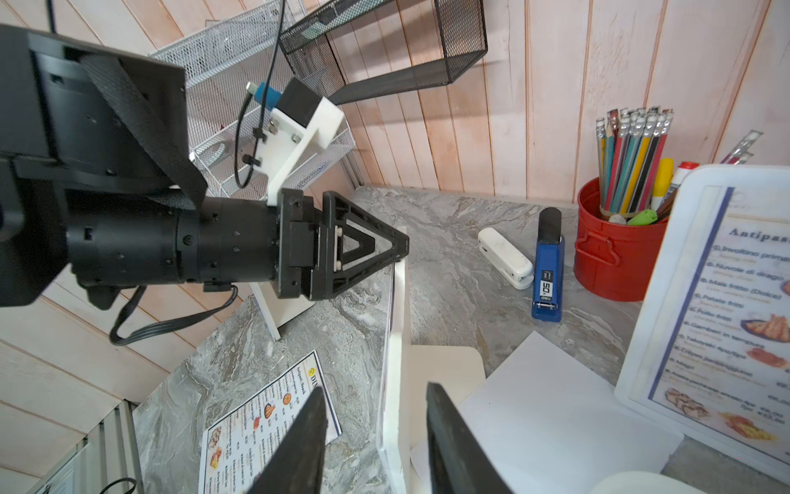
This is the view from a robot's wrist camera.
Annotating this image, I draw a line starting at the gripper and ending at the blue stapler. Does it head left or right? right
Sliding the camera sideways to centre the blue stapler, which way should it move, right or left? right
